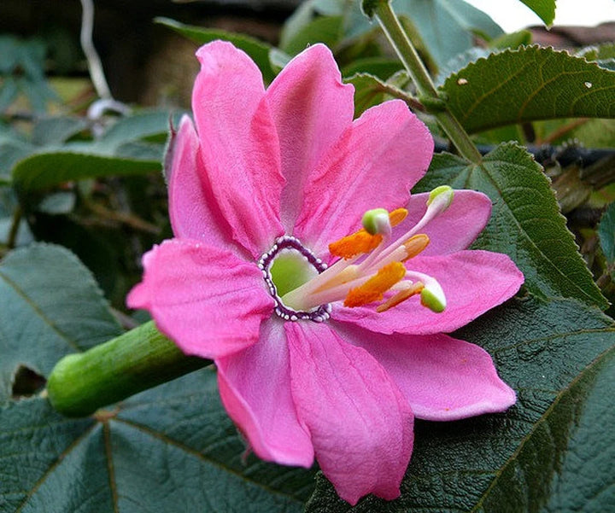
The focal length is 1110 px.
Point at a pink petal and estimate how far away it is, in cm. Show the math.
Location: (238, 143)
Edges: (218, 41), (260, 253)
Span in the image = sqrt((260 - 218)^2 + (253 - 41)^2) = 216 px
True span ≈ 4.3 cm
Distance from the camera = focal length * true span / span in the image = 1110 * 4.3 / 216 = 22.1 cm
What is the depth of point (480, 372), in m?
0.218
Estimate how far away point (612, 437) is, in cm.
20.5
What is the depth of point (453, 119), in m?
0.256
